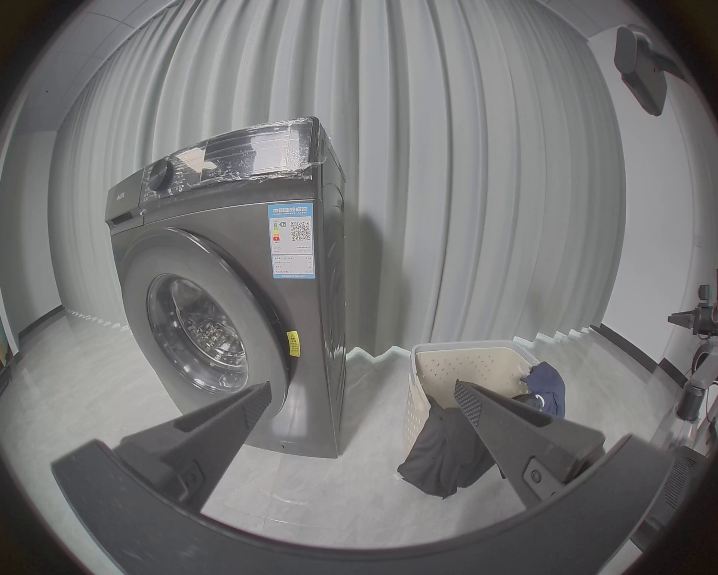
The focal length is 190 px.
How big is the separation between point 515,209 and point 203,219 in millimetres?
1128

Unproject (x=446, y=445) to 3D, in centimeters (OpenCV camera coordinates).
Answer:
(16.5, 29.8, 28.4)

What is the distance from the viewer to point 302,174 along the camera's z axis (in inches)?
9.04

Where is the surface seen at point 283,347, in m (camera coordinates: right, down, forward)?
(-0.123, 0.099, 0.300)

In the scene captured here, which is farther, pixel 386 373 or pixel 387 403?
pixel 386 373

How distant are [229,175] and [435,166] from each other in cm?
76.1

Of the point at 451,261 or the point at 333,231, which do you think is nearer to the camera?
the point at 333,231

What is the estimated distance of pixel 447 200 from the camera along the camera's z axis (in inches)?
28.86

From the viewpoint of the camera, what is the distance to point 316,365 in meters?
0.343

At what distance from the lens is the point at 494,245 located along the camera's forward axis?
2.684ft

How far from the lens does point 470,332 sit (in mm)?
985

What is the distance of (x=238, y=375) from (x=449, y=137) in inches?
42.80

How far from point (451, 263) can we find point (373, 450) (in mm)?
835

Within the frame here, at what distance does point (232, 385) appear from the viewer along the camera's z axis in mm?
390

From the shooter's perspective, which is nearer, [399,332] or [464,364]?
[464,364]

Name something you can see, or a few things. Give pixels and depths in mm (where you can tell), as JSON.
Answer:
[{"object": "pleated curtain", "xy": [463, 187], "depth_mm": 740}, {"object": "washer", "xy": [307, 314], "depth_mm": 308}, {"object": "blue garment", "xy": [548, 379]}, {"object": "basket", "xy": [467, 351], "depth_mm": 540}, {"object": "grey floor", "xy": [336, 486]}]

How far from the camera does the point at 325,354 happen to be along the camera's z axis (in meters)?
0.339

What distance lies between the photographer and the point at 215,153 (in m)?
0.221
